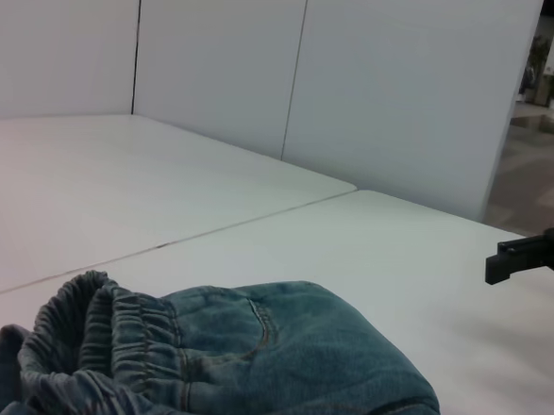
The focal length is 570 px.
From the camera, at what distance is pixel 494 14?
87.0 cm

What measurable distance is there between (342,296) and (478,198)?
468mm

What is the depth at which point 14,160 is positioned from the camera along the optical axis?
82.7 cm

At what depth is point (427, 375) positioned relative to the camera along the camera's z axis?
0.452 metres

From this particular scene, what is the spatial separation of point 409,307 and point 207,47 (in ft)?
2.552

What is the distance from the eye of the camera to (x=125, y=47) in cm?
121.9

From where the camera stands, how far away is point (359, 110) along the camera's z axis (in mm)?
1014

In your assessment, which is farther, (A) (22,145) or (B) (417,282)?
(A) (22,145)

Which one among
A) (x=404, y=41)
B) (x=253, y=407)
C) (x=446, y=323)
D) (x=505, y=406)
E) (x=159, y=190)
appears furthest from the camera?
(x=404, y=41)

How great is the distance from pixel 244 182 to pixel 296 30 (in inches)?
13.05

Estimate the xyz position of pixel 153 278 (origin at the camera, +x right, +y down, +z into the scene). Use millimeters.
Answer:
(-116, 67, 539)

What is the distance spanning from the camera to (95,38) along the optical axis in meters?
1.156

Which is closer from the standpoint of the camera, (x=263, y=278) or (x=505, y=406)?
(x=505, y=406)

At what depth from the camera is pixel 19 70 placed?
1051 mm

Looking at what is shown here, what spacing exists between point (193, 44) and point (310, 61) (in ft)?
0.893

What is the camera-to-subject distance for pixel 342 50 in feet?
3.312

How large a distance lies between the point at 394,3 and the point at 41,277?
2.334ft

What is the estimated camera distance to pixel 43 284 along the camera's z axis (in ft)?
1.633

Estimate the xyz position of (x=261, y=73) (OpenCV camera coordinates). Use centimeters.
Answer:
(-2.9, -25.9, 110.6)

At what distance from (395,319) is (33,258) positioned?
1.119ft

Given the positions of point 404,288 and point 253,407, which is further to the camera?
point 404,288

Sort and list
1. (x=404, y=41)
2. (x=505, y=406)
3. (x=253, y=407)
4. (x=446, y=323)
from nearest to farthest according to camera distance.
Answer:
1. (x=253, y=407)
2. (x=505, y=406)
3. (x=446, y=323)
4. (x=404, y=41)

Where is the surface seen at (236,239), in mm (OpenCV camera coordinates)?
(-47, 37, 665)
